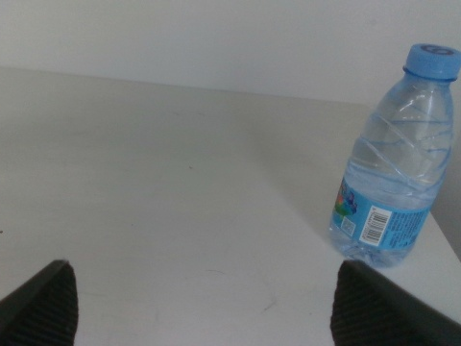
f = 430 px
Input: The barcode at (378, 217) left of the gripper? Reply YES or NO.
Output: NO
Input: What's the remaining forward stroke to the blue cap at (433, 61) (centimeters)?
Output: About 17.4 centimeters along the axis.
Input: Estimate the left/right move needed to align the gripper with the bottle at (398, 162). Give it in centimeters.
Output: Roughly 13.7 centimeters right for the bottle at (398, 162).
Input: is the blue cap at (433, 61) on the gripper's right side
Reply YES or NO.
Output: YES
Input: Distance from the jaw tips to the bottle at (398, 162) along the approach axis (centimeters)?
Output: Around 18.1 centimeters forward.
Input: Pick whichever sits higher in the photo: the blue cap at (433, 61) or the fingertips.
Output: The blue cap at (433, 61) is higher in the photo.
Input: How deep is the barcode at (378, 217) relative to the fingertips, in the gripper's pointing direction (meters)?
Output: 0.184 meters forward.
